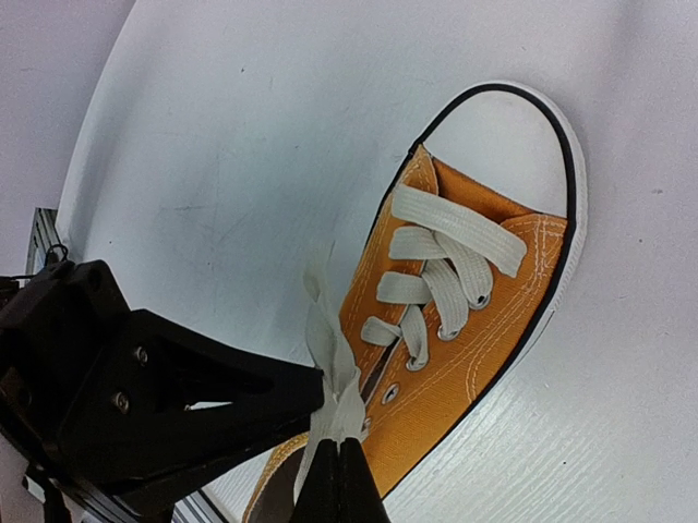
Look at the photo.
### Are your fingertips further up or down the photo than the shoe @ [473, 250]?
In the photo, the fingertips appear further down.

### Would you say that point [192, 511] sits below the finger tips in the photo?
Yes.

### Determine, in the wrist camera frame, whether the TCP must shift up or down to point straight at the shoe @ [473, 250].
Move up in the image.

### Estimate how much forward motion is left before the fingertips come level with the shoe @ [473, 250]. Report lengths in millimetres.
Close to 47 mm.

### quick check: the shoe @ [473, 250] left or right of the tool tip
The shoe @ [473, 250]? right.

